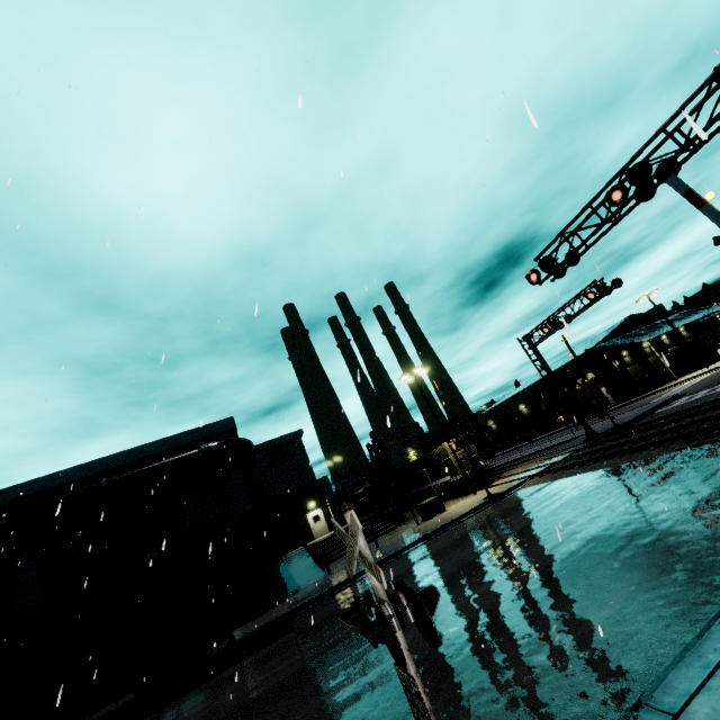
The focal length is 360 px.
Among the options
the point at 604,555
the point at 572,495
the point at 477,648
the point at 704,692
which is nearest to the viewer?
the point at 704,692

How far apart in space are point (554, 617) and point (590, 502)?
714 centimetres

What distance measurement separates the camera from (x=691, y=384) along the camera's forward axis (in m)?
33.7

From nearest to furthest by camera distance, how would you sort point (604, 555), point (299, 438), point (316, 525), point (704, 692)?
point (704, 692)
point (604, 555)
point (316, 525)
point (299, 438)

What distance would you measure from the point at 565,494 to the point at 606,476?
175 cm

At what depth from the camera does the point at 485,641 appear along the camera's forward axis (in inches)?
262

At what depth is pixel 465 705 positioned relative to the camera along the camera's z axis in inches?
205

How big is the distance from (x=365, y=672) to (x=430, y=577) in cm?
503

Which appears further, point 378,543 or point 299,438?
point 299,438

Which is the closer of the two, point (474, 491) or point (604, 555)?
point (604, 555)

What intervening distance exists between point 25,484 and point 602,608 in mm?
24685

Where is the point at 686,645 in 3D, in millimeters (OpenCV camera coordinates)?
(3950, 3447, 4352)

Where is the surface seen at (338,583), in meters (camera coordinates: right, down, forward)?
(-1.03, 10.44, 16.83)

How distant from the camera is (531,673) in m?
5.25

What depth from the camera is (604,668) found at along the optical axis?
185 inches

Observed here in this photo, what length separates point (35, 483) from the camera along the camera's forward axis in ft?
61.0

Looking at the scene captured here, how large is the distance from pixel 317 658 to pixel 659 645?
27.2 ft

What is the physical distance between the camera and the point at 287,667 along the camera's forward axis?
32.9 ft

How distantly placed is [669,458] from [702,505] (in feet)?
19.5

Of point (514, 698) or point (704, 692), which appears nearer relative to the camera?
point (704, 692)

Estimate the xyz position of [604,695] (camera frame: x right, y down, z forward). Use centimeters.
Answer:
(291, 399, 428)

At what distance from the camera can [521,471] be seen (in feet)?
81.8

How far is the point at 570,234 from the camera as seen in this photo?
14664 mm
